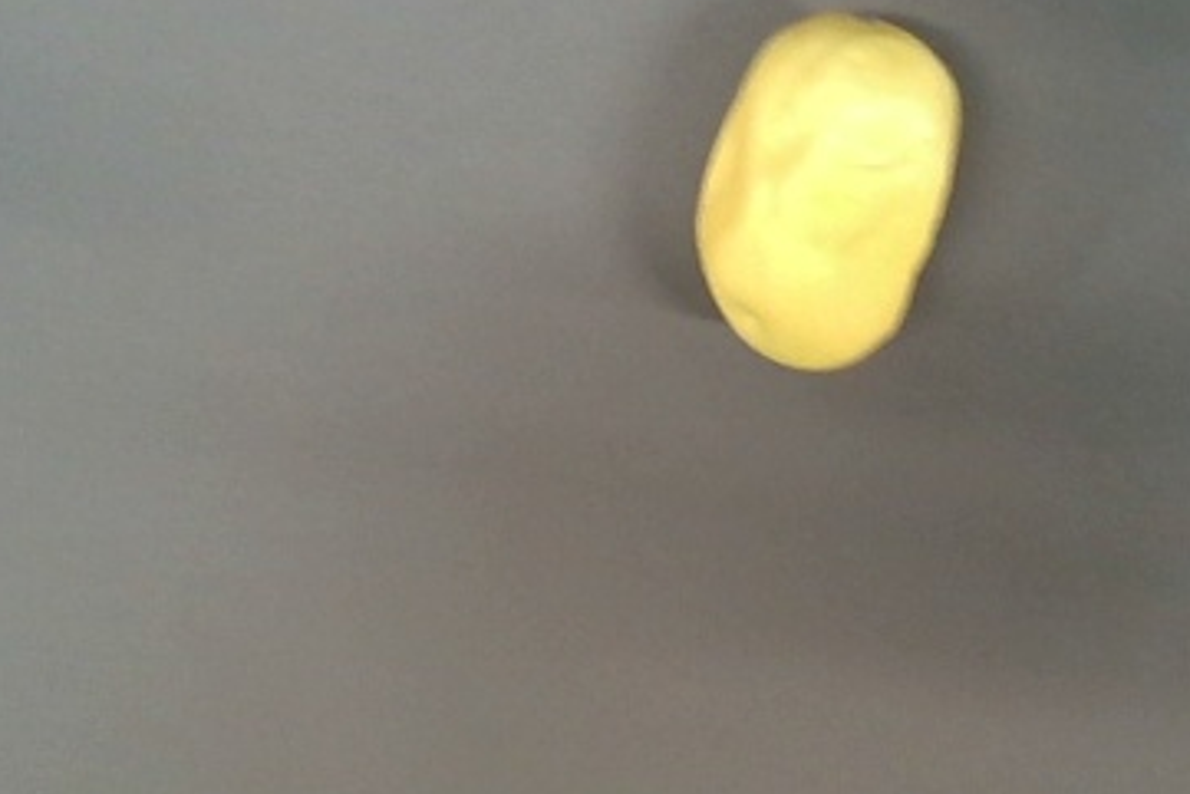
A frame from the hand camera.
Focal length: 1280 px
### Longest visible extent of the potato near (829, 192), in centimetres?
8.5

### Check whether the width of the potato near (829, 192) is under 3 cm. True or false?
False.

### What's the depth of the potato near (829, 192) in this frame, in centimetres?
28.6

